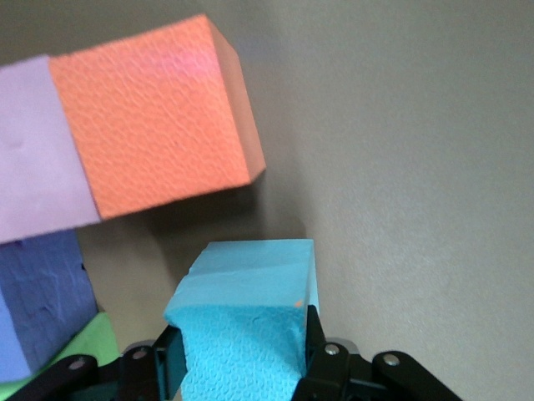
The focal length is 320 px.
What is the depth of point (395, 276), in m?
0.185
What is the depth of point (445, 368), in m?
0.195
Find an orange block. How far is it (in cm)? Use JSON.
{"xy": [156, 104], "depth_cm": 11.9}
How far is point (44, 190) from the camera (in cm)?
12.6
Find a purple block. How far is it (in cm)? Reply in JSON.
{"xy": [47, 198], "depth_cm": 12.7}
